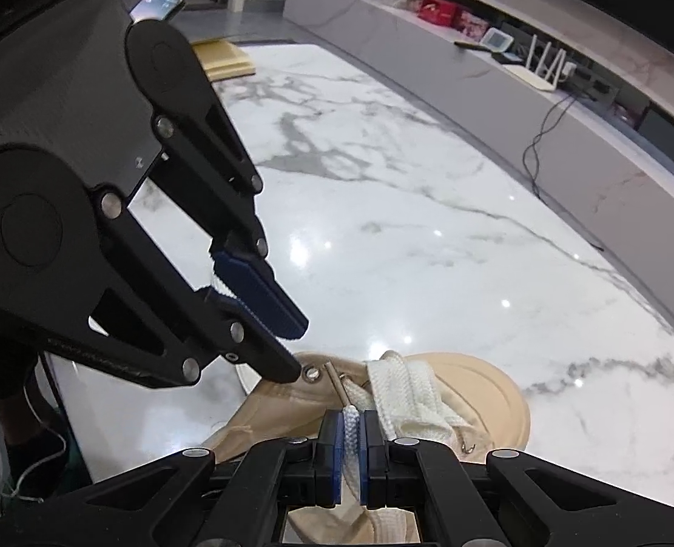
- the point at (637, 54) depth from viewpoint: 120 cm
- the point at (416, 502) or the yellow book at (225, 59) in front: the point at (416, 502)
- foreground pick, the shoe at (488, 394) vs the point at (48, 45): the point at (48, 45)
